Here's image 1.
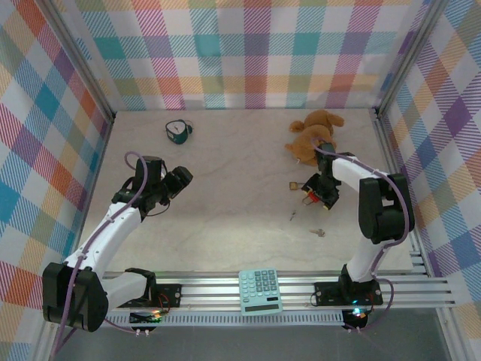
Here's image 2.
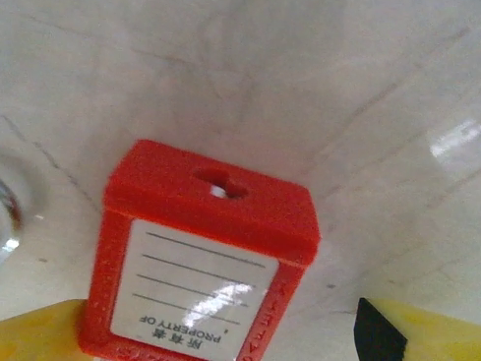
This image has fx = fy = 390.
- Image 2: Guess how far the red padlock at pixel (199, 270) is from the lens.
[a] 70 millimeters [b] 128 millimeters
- a
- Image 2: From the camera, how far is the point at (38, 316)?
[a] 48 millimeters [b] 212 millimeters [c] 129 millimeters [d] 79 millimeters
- d
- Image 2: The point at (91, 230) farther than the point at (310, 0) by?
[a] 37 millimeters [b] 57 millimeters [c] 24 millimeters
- c
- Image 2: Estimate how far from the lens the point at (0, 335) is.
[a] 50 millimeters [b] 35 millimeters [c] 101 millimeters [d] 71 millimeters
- d
